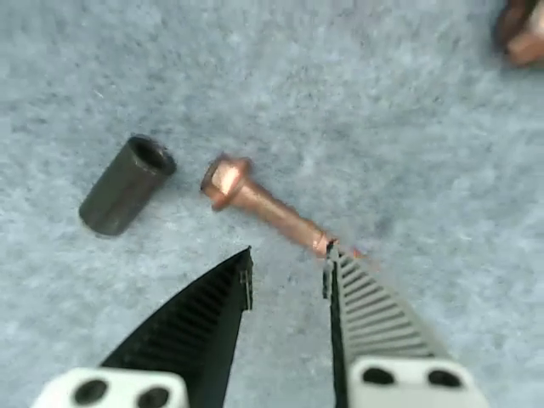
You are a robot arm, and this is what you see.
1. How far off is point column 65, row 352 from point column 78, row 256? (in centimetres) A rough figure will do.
6 cm
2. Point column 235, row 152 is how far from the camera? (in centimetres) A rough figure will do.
13 cm
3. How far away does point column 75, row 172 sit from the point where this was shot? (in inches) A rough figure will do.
6 in
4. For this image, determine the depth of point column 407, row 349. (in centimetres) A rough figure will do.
8 cm
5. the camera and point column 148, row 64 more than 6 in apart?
no
